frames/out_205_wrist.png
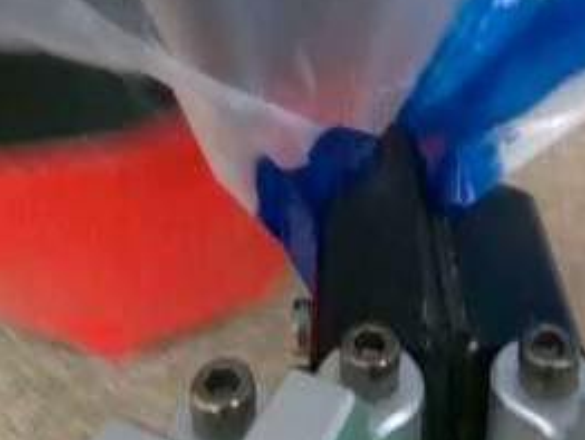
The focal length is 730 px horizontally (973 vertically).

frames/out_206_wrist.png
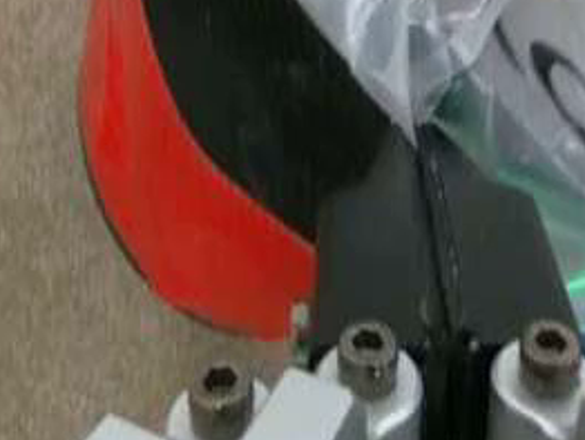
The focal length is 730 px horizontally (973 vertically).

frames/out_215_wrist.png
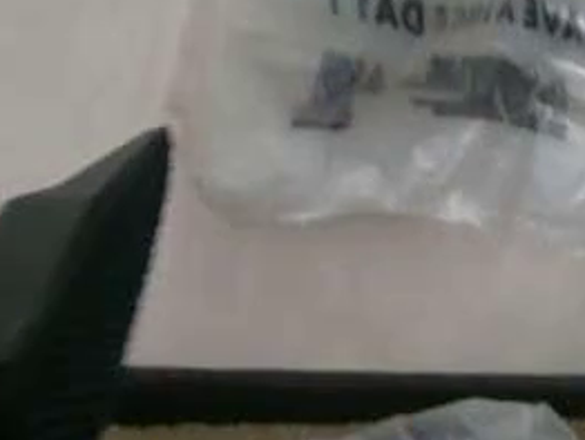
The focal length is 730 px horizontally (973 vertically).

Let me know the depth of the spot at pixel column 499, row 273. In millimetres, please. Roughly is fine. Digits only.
593
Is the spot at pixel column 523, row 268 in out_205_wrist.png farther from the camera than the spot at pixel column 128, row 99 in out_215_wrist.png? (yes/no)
no
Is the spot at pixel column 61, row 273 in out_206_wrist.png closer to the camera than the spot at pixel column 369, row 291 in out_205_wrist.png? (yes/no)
no
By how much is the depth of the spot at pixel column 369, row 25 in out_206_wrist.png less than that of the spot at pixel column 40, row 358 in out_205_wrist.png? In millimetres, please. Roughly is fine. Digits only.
223
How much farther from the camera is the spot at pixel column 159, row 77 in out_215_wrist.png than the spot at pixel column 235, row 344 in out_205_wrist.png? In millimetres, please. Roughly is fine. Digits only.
85
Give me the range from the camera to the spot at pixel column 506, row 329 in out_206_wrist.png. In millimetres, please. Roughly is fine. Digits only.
95
